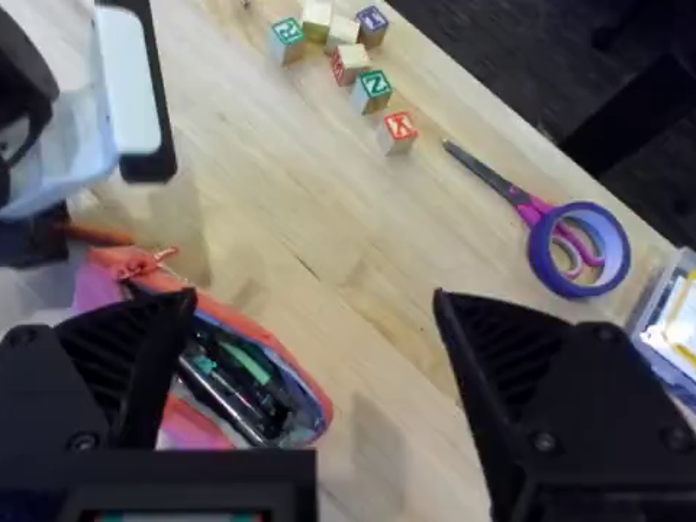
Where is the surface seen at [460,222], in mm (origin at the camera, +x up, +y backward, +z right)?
(40, -555, 114)

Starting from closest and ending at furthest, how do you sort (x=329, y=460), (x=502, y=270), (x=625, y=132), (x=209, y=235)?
1. (x=329, y=460)
2. (x=209, y=235)
3. (x=502, y=270)
4. (x=625, y=132)

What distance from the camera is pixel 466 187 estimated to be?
0.572m

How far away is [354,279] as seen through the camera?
0.504 metres

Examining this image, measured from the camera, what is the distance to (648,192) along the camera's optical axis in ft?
6.025

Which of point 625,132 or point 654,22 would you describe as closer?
point 625,132

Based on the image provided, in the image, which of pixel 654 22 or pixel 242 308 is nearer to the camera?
pixel 242 308

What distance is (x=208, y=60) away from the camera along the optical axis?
54.4 cm

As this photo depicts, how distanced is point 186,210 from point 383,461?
0.929 ft

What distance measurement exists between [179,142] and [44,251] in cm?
18.8

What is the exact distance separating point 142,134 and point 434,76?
434mm

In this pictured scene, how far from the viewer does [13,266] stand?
346 millimetres

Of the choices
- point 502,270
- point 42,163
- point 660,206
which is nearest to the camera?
point 42,163

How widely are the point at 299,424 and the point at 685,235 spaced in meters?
1.802

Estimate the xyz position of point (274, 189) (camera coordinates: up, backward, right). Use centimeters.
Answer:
(7.0, -51.4, -7.2)

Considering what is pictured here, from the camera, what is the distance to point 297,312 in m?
0.479

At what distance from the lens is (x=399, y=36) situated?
62.0 centimetres

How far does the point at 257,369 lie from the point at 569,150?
57.87 inches

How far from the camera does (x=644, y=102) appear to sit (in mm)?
1378

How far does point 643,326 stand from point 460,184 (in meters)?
0.222

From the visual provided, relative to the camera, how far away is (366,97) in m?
0.548

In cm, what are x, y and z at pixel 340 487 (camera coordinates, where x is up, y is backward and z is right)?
(-18.7, -44.0, -0.7)

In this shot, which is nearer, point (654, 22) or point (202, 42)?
point (202, 42)
